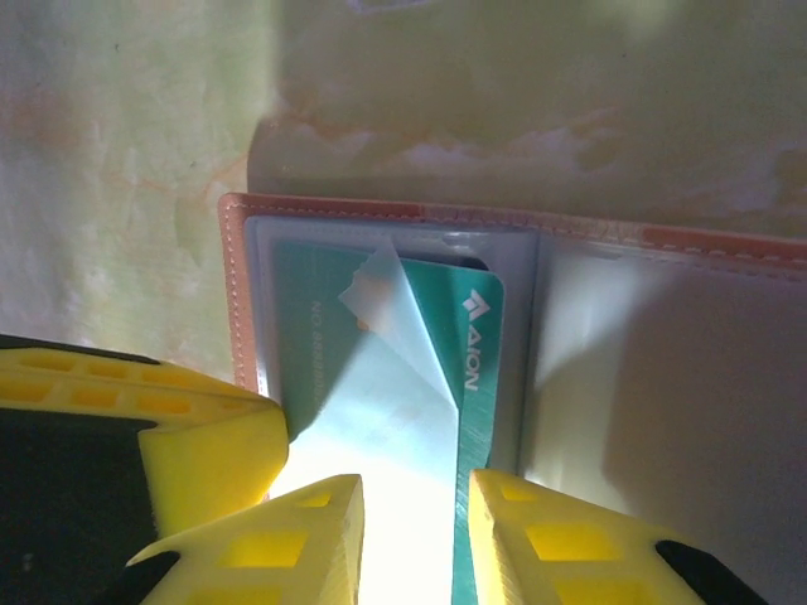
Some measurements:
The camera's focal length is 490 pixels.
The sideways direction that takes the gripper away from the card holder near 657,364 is left.
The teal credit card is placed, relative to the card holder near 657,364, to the left in this shot.
